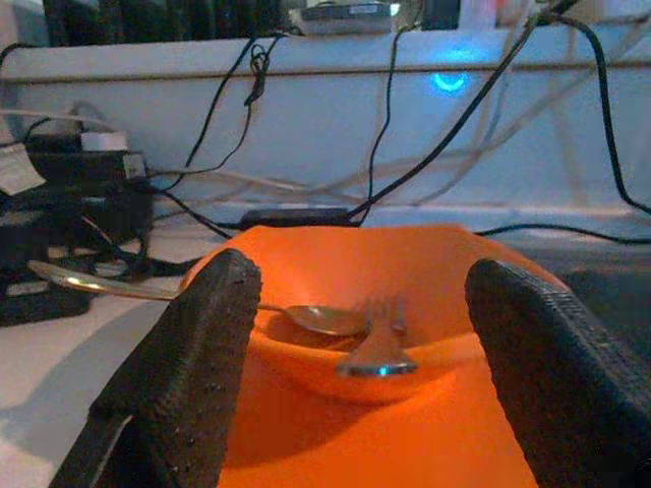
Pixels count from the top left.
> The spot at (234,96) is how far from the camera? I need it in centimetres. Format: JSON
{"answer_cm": 51}
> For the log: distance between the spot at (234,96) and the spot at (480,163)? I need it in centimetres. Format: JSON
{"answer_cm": 31}
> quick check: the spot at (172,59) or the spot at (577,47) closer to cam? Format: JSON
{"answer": "spot at (577,47)"}
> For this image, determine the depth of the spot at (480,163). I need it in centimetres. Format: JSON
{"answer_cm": 48}
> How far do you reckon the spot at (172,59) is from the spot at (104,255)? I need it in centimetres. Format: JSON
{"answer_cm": 26}
